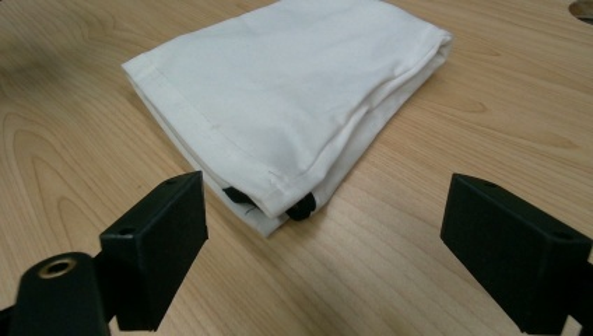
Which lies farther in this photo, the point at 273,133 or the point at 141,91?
the point at 141,91

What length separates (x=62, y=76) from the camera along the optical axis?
0.264 m

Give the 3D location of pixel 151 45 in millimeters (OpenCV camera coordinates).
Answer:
(-134, -114, 281)

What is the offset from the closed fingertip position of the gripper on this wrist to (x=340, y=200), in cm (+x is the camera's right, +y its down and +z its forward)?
(1.5, 1.1, 5.3)

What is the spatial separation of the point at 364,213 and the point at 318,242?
0.029 metres

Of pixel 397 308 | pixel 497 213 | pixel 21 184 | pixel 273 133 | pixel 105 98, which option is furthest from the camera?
pixel 105 98

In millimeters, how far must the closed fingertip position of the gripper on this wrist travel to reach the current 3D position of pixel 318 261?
52

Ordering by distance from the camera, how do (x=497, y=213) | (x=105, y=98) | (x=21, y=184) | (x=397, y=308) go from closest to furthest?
(x=497, y=213), (x=397, y=308), (x=21, y=184), (x=105, y=98)

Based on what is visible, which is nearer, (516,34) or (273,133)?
(273,133)

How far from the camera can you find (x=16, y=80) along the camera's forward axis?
26.6 cm

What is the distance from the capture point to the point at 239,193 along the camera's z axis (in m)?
0.157

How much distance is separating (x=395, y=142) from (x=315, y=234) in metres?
0.078

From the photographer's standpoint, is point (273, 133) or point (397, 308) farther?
point (273, 133)

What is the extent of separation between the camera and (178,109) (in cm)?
18.8

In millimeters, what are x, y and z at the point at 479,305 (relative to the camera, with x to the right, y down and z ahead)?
(79, 59, 130)

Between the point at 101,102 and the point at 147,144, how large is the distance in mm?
71

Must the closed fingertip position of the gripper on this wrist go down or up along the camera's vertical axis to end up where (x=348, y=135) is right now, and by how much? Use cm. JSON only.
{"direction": "up", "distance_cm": 2.4}

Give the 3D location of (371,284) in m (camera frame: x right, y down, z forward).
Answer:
(0.034, 0.054, 0.139)

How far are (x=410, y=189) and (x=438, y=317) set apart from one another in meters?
0.064

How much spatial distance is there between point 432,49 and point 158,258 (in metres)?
0.198

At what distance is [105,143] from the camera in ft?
0.682

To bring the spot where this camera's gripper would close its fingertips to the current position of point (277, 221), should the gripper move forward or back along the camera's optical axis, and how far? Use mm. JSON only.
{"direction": "forward", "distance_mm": 44}

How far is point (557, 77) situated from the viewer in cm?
21.0

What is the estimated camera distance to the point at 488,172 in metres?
0.168

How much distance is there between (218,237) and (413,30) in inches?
7.15

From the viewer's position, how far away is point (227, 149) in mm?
164

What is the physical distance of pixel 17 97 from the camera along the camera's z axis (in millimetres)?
251
